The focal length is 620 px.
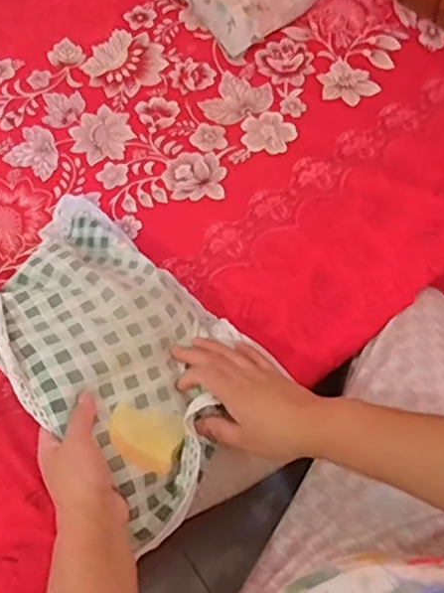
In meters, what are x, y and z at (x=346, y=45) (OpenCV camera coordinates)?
(0.176, -0.359, 0.878)

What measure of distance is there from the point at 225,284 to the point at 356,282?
0.486 feet

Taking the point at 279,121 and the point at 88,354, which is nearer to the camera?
the point at 88,354

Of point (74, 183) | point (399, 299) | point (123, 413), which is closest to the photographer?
point (123, 413)

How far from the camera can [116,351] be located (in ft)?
1.95

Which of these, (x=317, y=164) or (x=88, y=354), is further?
(x=317, y=164)

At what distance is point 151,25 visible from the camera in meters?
0.90

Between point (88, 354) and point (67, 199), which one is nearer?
point (88, 354)

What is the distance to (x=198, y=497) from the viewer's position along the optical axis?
0.61 meters

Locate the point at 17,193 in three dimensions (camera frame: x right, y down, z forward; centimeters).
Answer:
(-27.0, -13.6, 79.2)

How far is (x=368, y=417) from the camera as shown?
1.721 ft

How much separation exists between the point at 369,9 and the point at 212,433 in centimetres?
67.6

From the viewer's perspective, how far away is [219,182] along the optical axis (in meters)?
0.80

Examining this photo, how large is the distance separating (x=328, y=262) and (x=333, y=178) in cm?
12.0

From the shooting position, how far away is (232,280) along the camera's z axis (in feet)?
2.42

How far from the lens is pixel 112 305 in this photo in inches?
24.47

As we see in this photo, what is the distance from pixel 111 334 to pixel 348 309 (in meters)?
0.28

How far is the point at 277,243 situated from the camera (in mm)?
752

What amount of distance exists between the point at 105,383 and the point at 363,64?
582 millimetres

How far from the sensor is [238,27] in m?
0.85

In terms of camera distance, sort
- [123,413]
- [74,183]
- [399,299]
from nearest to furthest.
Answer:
[123,413], [399,299], [74,183]

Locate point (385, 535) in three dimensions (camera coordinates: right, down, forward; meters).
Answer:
(0.138, 0.202, 0.562)

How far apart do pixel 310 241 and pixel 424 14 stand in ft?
1.28
